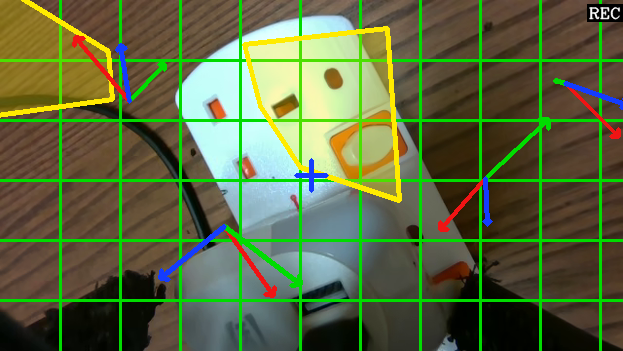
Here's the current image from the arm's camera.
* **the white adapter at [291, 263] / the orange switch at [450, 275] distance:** 5.7 centimetres.
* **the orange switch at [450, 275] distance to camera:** 9.9 centimetres.
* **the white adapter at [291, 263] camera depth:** 7.1 centimetres.
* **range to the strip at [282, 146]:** 10.1 centimetres.
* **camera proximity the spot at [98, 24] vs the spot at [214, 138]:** The spot at [214, 138].
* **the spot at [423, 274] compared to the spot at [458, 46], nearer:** The spot at [423, 274].
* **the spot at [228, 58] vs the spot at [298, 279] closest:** The spot at [298, 279].
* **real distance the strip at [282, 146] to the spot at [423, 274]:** 5.5 centimetres.
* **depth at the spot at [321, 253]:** 6.9 centimetres.
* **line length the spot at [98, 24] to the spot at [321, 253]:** 14.8 centimetres.
